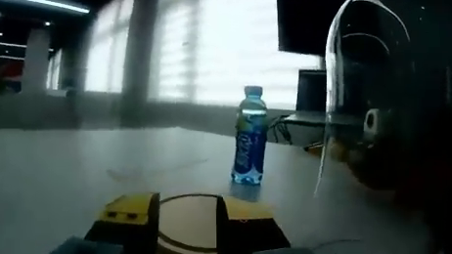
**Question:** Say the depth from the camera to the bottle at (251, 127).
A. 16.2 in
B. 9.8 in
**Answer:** A

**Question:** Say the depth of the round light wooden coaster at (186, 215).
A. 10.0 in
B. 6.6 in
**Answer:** A

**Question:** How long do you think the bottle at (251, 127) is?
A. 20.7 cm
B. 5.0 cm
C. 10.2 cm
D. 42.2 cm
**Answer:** A

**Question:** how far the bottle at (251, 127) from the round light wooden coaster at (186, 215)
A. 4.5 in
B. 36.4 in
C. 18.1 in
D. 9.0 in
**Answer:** D

